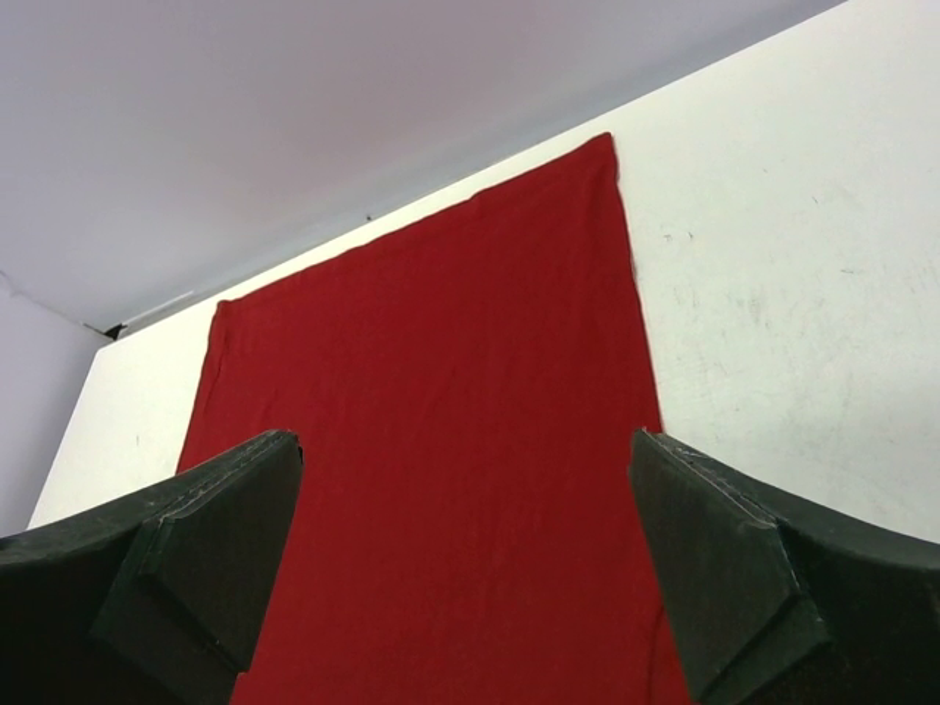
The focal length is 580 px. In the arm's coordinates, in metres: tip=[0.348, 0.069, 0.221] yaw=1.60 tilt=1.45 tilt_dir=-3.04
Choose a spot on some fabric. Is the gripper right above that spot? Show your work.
Fabric: pixel (458, 370)
Spot straight below the gripper: (670, 573)
Error right in the picture: about -0.138 m
Error up in the picture: about 0.169 m
Picture right, in the arm's axes = (cos(yaw), sin(yaw)) = (cos(1.60), sin(1.60)) = (-0.029, 1.000)
Picture up, in the arm's axes = (-sin(yaw), cos(yaw)) = (-1.000, -0.029)
Move = error right * picture right + error up * picture up = -0.138 * (-0.029, 1.000) + 0.169 * (-1.000, -0.029) = (-0.165, -0.143) m
New position = tip + move = (0.348, 0.069) + (-0.165, -0.143) = (0.183, -0.074) m
Length of the move = sqrt((-0.165)^2 + (-0.143)^2) = 0.218 m
Lined up (within 0.02 m)? 0.218 >= 0.02, so no
